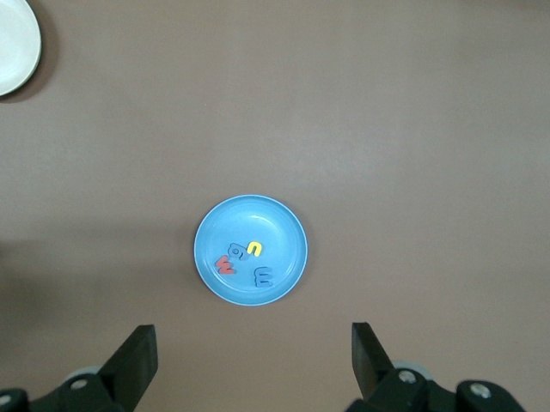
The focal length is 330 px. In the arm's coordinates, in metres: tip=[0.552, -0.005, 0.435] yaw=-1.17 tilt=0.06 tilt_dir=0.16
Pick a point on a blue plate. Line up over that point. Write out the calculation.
Blue plate: at (275, 228)
Spot straight below the gripper: (265, 226)
Error right in the image ~ 0.018 m
Error up in the image ~ -0.003 m
Image right, in the arm's axes = (cos(yaw), sin(yaw)) = (cos(-1.17), sin(-1.17)) = (0.390, -0.921)
Image up, in the arm's axes = (-sin(yaw), cos(yaw)) = (0.921, 0.390)
Move = error right * image right + error up * image up = 0.018 * (0.390, -0.921) + (-0.003) * (0.921, 0.390) = (0.004, -0.018) m
Target = tip + move = (0.552, -0.005) + (0.004, -0.018) = (0.556, -0.023) m
Distance to move = sqrt(0.004**2 + (-0.018)**2) = 0.018 m
Lined up already (within 0.02 m)? 0.018 < 0.02, so yes
